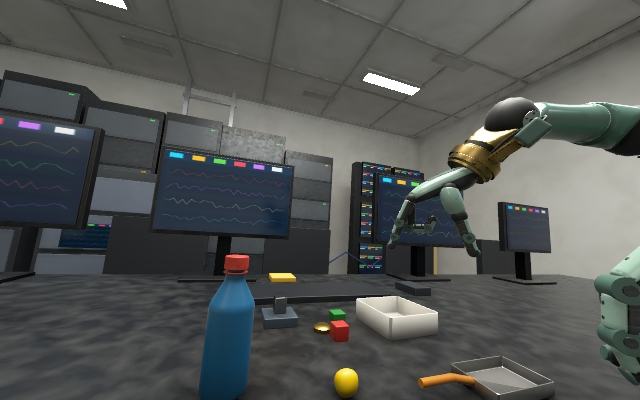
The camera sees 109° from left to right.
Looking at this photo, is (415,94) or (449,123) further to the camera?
(449,123)

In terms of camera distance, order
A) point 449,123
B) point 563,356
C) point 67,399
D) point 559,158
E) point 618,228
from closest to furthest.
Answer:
point 67,399
point 563,356
point 618,228
point 559,158
point 449,123

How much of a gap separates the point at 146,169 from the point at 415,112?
3843 millimetres

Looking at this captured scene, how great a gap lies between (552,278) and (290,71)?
327.1cm

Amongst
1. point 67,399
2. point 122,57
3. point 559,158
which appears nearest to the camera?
point 67,399

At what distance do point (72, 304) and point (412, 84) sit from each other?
3631mm

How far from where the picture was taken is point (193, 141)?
2.48 m

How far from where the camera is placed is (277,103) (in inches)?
150.92

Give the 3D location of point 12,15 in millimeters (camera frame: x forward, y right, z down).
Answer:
(2444, -3247, -1948)

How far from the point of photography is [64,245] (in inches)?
52.37

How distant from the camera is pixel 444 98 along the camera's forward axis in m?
3.42

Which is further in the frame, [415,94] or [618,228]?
[415,94]

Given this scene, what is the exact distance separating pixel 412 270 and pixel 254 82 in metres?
3.28

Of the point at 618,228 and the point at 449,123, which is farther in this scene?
the point at 449,123

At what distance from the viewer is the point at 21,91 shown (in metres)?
2.16

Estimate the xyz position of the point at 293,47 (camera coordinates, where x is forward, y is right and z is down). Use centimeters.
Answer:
(263.8, -30.2, -173.8)

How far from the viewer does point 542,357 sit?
0.42 meters

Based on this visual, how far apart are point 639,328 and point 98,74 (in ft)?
15.50

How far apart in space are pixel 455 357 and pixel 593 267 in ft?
10.31

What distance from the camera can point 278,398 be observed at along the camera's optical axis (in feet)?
0.91

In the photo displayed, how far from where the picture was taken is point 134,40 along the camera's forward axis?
8.731ft

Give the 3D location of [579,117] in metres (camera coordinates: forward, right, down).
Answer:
(0.309, 0.346, -0.110)

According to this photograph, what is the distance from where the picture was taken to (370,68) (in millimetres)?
2895
